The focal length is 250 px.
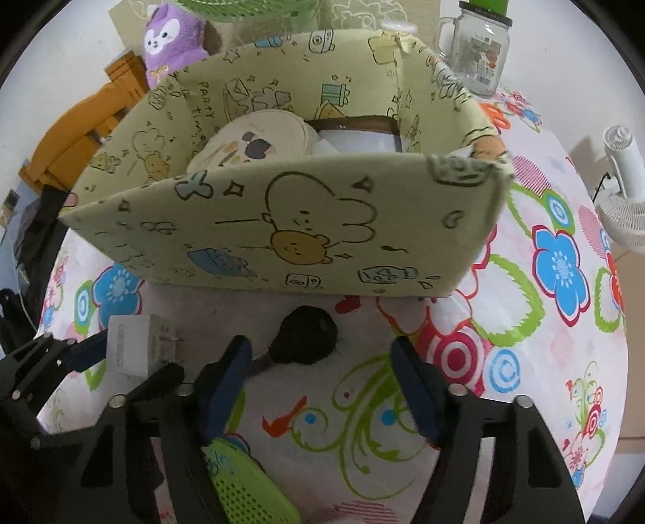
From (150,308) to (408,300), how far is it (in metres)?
0.179

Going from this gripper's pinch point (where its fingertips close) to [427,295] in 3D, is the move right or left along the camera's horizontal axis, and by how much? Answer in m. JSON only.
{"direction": "right", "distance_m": 0.052}

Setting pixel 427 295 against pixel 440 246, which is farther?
pixel 427 295

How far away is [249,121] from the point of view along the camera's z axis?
0.139 m

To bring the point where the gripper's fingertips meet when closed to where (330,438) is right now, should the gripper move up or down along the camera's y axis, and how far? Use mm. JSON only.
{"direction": "down", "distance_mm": 51}

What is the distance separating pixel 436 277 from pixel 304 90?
0.162 meters

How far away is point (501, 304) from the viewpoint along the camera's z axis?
0.416 ft

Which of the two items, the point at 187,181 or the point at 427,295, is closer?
the point at 187,181

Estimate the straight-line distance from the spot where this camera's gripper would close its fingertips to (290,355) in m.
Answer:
0.018

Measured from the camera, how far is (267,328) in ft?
0.457

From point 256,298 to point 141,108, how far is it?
162 mm

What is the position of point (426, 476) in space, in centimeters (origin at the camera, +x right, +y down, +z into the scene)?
(6.0, 11.3, 9.6)

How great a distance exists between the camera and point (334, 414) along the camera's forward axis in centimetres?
11.8

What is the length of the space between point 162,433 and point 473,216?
0.354 ft

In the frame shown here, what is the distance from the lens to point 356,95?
15.0 cm

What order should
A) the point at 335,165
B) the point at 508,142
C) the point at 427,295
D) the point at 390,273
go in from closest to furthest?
1. the point at 335,165
2. the point at 390,273
3. the point at 427,295
4. the point at 508,142

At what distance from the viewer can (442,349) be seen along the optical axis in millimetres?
123

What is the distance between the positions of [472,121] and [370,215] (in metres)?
0.051

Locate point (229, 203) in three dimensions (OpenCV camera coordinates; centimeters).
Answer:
(-2.4, -1.9, 6.1)

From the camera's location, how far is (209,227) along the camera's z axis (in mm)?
72

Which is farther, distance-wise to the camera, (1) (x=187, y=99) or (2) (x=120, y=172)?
(1) (x=187, y=99)

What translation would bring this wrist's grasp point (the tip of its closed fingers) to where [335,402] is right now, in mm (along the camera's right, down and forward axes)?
(7, 31, -9)

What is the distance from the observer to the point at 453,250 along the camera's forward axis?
0.073 meters

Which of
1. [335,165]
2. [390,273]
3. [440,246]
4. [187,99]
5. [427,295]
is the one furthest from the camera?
[187,99]

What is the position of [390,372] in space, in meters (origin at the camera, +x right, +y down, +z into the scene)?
(0.037, 0.052, 0.122)

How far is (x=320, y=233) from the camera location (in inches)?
2.80

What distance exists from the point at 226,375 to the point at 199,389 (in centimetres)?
1.3
